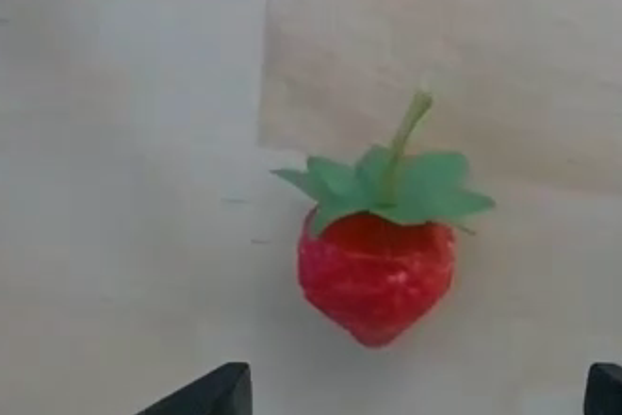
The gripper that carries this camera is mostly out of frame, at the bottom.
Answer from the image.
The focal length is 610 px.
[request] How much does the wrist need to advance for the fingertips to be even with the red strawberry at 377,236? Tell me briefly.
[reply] Around 0.9cm forward.
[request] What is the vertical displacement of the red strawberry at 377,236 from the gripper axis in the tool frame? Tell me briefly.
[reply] 2.7cm up in the wrist view.
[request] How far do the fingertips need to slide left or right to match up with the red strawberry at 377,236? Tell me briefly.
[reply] Best guess: 1.0cm left.
